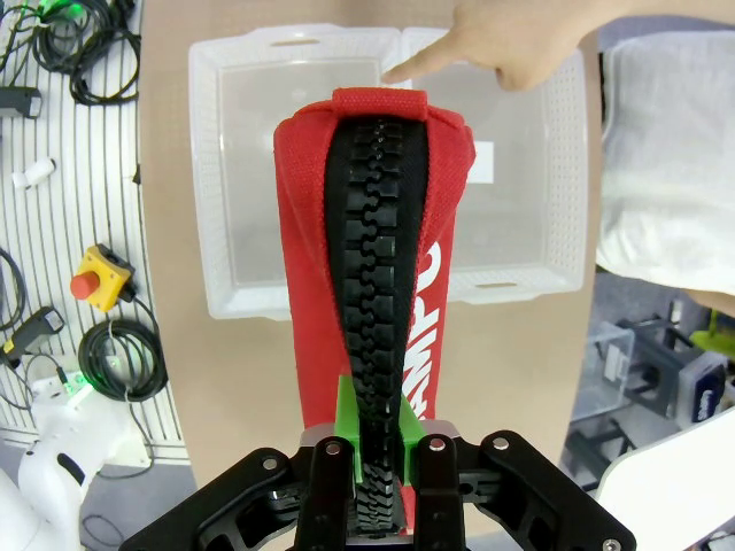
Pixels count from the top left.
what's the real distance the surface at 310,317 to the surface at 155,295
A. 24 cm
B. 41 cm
B.
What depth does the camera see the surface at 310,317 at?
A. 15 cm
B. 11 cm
A.
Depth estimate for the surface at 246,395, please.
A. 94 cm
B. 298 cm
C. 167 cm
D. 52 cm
D.
